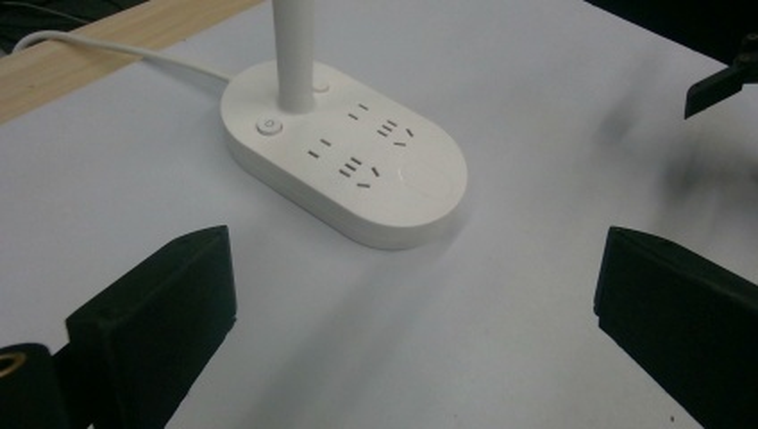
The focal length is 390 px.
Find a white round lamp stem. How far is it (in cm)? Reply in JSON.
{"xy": [290, 22], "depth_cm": 20.7}
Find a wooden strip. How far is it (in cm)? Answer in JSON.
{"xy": [43, 72], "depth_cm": 31.6}
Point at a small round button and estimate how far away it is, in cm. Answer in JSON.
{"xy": [269, 126], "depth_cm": 25.0}
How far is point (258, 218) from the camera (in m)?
0.249
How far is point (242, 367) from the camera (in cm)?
20.2
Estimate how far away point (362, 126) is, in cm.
26.4
